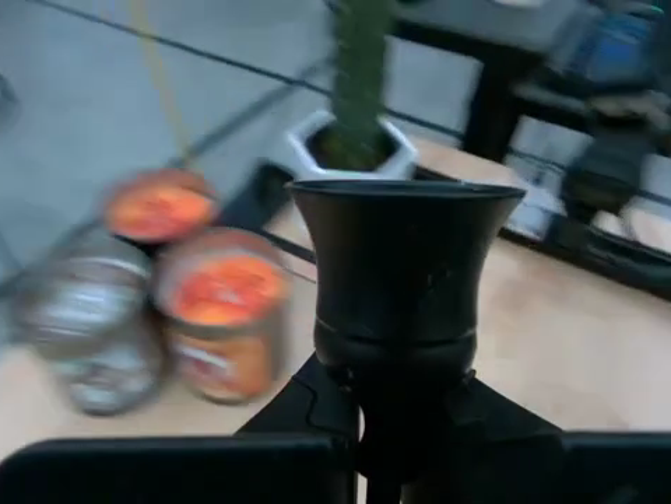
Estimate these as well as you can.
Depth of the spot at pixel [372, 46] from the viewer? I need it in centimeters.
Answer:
Around 43.8cm.
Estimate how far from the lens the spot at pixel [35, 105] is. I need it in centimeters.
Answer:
Around 245.0cm.
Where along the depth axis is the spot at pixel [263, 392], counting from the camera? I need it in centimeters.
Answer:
Around 29.3cm.
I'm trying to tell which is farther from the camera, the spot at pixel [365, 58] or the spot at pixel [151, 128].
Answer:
The spot at pixel [151, 128].
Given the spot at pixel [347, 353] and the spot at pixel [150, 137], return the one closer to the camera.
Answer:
The spot at pixel [347, 353].
